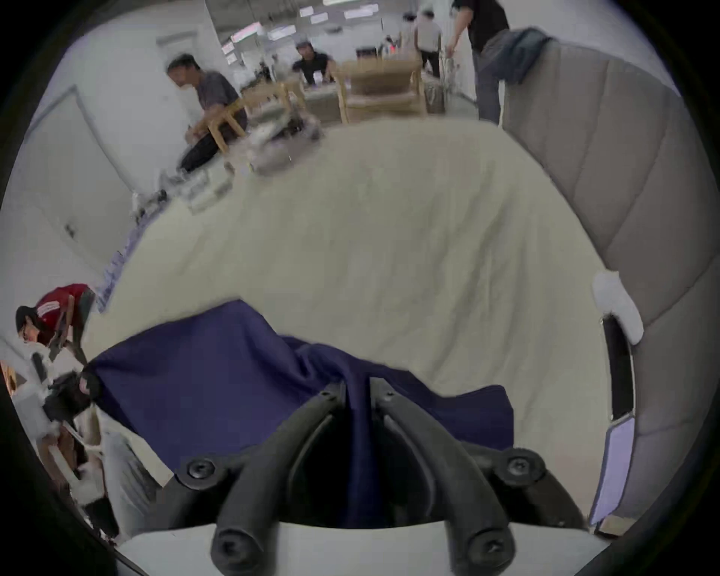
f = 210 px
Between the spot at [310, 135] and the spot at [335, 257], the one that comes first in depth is the spot at [335, 257].
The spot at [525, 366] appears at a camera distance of 18.5 centimeters.
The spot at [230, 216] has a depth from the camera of 43.6 centimeters.
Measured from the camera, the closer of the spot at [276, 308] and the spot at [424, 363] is the spot at [424, 363].
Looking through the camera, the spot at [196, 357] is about 24.3 centimeters away.
